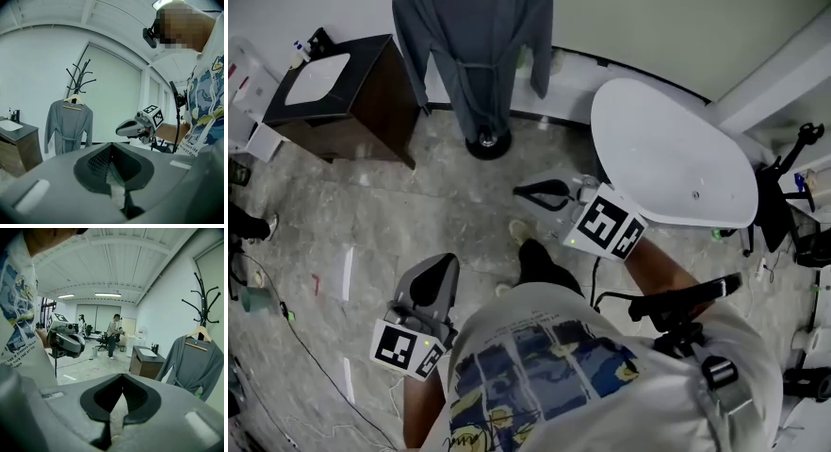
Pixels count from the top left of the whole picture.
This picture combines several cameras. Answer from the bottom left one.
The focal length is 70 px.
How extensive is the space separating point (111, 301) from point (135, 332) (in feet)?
8.523

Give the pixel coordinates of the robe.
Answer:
[197,365]

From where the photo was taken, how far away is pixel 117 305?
400.9 cm

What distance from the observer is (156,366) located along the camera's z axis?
821 millimetres

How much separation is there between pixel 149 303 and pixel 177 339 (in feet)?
6.966

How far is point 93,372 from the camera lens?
1573 mm

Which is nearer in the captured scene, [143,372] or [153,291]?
[143,372]

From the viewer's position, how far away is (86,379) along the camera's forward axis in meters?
1.317

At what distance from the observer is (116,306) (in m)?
4.122

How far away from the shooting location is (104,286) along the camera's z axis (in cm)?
234.4

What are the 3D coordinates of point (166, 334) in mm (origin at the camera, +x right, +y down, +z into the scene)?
(980, -101, 941)

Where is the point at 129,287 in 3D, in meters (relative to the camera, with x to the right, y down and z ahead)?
(0.626, -2.131, 2.201)

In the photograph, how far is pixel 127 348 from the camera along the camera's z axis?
2.574m

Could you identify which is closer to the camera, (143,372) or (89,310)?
(143,372)

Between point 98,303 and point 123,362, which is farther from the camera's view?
point 98,303

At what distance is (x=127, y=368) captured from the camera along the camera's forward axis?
182.8 cm

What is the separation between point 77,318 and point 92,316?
48.64 inches

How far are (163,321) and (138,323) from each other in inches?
83.64
